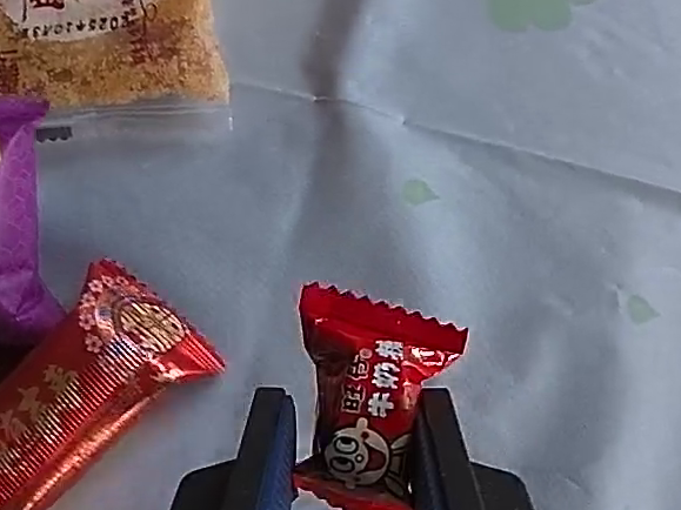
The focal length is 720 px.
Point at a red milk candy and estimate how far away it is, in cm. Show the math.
Pixel: (373, 396)
Endpoints: (331, 506), (388, 302)
Apparent size = sqrt((388 - 331)^2 + (506 - 302)^2) = 212 px
Real size ≈ 3.5 cm
Depth = focal length * real size / apparent size = 720 * 3.5 / 212 = 11.9 cm
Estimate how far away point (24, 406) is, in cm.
13.2
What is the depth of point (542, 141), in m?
0.183
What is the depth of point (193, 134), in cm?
18.1
